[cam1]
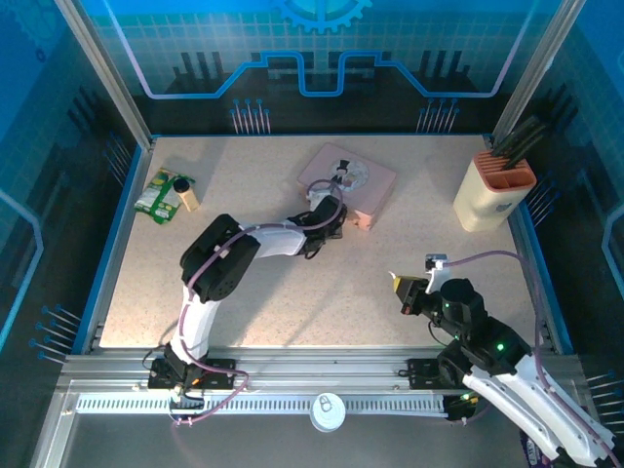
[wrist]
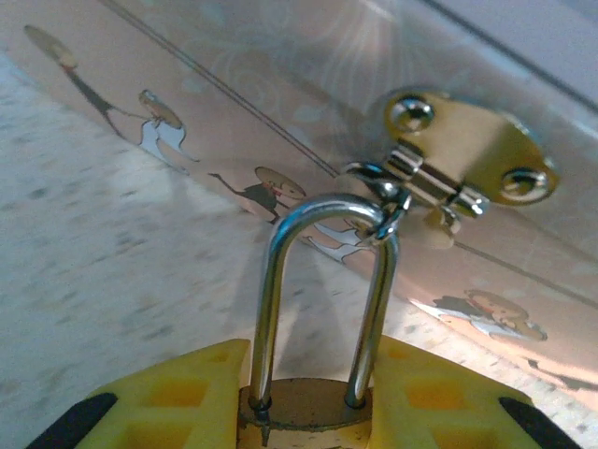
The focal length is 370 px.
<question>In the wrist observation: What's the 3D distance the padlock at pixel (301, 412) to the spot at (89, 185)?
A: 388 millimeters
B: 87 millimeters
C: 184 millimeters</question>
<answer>B</answer>
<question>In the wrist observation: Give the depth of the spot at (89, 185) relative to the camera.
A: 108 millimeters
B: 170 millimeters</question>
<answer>A</answer>
